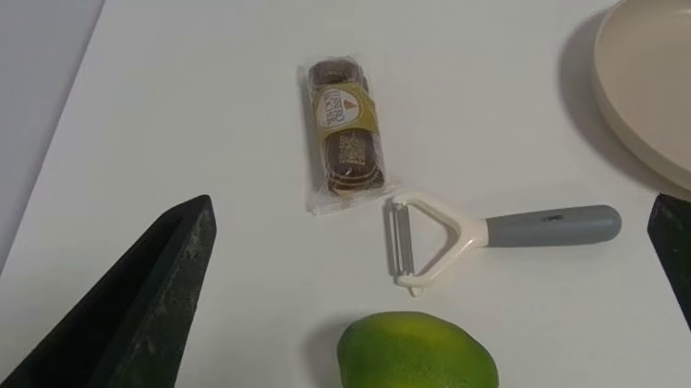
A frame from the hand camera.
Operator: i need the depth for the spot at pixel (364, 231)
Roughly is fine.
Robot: about 15in
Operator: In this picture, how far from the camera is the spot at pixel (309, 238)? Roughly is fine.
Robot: about 15in
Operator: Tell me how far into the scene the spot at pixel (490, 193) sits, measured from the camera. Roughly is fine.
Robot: about 16in
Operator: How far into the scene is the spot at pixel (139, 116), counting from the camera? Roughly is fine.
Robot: about 18in
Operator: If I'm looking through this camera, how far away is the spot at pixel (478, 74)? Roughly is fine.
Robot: about 18in
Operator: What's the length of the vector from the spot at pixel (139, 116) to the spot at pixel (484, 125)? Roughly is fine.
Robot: about 10in
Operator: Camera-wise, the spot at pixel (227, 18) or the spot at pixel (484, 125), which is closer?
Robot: the spot at pixel (484, 125)
